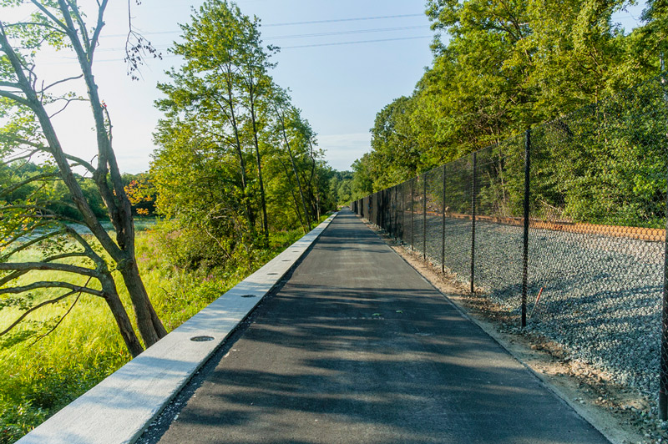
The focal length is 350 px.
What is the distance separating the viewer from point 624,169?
3.13m

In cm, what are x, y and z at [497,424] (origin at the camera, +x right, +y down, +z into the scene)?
(122, 151, 263)

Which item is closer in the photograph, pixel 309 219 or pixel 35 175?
pixel 35 175

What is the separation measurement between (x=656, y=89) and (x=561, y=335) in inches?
109

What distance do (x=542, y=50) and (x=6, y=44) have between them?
58.1 ft

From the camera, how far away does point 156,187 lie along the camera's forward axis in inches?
596

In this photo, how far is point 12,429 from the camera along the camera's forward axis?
12.8ft

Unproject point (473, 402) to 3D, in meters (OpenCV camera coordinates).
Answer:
(1.17, 1.51, 2.94)

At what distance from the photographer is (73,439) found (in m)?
2.50

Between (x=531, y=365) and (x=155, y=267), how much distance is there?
21.3 m

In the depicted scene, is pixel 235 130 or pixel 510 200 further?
pixel 235 130

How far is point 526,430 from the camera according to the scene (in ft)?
8.38

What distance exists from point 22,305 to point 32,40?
542 centimetres

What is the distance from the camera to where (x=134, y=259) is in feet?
27.0

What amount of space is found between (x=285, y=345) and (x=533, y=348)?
290 centimetres

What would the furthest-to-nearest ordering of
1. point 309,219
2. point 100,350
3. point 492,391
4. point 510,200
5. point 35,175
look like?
point 309,219
point 100,350
point 35,175
point 510,200
point 492,391

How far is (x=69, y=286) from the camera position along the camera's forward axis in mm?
6770

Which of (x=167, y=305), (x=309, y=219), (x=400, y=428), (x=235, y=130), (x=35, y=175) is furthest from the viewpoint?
(x=309, y=219)

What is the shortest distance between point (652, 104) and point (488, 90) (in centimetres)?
1961

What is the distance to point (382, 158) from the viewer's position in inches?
1668

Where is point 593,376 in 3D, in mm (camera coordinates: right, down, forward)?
(2418, 1444, 3289)

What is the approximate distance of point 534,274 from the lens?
6684mm

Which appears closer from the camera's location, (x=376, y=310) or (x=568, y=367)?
(x=568, y=367)
